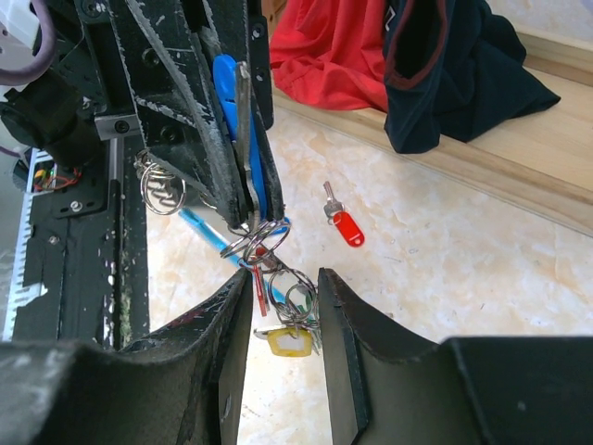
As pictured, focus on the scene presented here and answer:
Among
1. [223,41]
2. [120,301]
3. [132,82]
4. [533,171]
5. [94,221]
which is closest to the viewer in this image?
[223,41]

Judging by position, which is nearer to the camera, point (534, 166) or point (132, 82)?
point (132, 82)

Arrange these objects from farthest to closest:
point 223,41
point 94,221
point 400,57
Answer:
point 94,221, point 400,57, point 223,41

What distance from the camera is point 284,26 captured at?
0.498 metres

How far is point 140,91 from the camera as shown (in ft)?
0.461

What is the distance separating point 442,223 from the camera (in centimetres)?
42.8

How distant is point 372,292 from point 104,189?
37.0cm

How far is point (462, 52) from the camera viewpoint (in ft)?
1.475

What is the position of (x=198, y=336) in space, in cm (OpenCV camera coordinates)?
(-2.2, 2.5, 8.1)

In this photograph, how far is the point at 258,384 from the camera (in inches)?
14.59

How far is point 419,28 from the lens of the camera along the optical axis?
0.254 meters

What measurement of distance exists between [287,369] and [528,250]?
29.7cm

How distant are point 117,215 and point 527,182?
19.47 inches

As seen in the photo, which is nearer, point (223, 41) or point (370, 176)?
point (223, 41)

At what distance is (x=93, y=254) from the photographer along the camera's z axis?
44.8 cm

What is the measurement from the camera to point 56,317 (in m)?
0.414

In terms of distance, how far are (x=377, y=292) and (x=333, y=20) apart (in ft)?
1.047

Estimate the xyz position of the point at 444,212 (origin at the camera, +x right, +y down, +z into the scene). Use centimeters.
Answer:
(17.7, -1.5, 43.3)

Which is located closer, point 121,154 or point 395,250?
point 395,250

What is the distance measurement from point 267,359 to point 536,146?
16.49 inches

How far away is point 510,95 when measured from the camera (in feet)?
1.469

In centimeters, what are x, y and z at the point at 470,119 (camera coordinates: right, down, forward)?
(21.3, -13.0, 44.2)

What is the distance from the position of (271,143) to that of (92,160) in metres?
0.250
